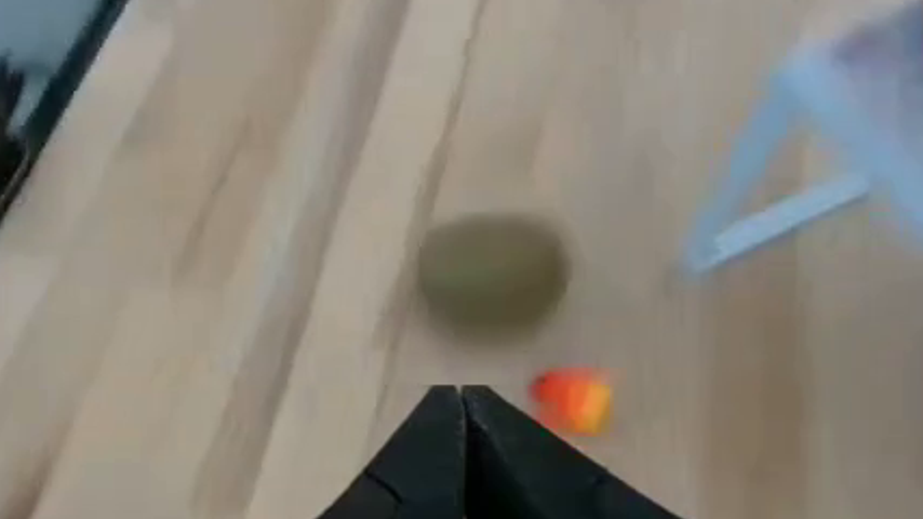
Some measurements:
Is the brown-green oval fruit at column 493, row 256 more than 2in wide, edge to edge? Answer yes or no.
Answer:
Yes
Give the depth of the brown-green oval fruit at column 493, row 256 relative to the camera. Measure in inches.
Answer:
It's 12.1in away.
